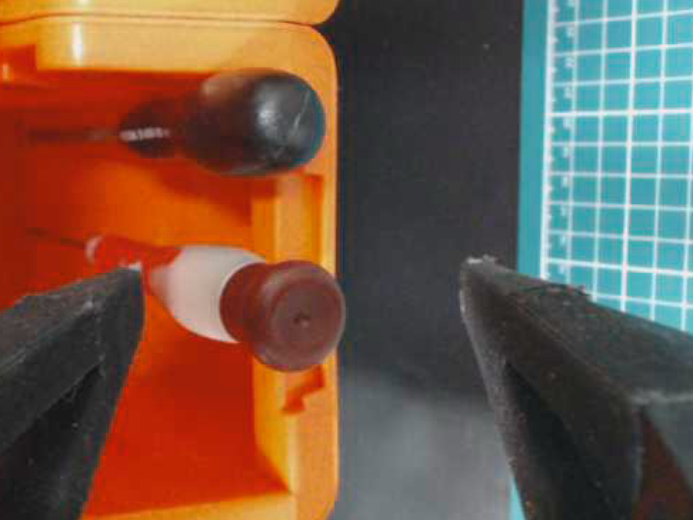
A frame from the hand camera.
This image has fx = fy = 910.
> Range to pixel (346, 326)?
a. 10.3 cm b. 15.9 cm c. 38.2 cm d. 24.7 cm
c
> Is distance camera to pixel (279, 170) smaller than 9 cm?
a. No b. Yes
a
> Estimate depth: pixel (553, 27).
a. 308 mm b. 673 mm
a
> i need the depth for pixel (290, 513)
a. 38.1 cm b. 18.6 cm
b
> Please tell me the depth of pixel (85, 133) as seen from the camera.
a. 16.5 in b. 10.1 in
b
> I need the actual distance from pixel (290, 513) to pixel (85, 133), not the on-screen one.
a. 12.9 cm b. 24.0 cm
a
